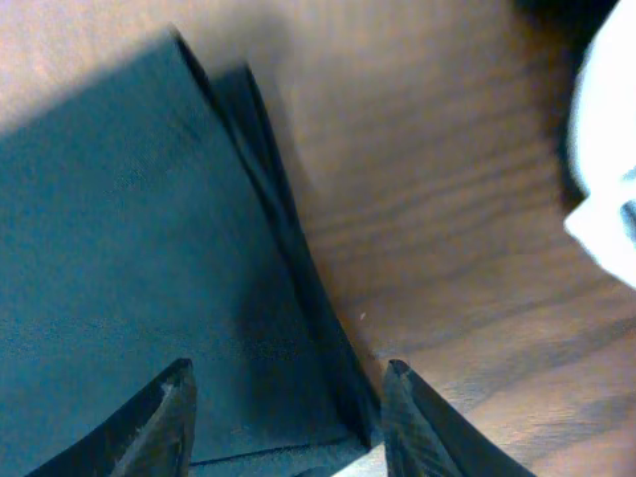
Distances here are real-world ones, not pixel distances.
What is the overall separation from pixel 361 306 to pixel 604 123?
0.256 ft

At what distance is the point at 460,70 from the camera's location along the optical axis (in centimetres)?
13.8

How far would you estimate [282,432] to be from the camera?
13.5 centimetres

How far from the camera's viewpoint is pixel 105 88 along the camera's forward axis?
0.482ft

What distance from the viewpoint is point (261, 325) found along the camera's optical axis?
5.41 inches

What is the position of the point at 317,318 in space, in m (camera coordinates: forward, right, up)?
(0.136, 0.000, -0.025)

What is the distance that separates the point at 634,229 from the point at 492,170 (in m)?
0.043

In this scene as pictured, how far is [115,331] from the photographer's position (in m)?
0.141

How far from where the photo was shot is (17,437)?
0.142m

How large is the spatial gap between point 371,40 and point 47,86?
117 millimetres

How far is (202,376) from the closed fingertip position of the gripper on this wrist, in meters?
0.054

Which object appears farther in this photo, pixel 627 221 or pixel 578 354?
pixel 578 354

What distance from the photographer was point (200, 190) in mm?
142

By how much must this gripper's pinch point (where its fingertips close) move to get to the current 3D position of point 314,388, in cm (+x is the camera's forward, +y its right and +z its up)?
(4.0, 0.5, -1.3)

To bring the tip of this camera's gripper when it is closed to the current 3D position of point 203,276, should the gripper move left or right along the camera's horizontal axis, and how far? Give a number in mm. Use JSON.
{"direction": "left", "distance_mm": 32}

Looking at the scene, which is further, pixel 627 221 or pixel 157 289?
pixel 157 289

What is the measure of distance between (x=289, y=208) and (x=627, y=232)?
3.49 inches

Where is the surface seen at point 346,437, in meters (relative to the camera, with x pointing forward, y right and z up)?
(0.133, 0.009, -0.061)

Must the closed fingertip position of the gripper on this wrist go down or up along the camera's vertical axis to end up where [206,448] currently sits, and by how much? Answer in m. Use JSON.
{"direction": "down", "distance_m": 0.033}

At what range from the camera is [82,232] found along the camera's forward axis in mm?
144

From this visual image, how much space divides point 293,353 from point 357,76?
0.091 m

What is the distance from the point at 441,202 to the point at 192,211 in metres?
0.080

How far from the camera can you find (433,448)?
66 mm

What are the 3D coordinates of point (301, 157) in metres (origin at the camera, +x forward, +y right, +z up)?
(0.140, -0.006, 0.027)
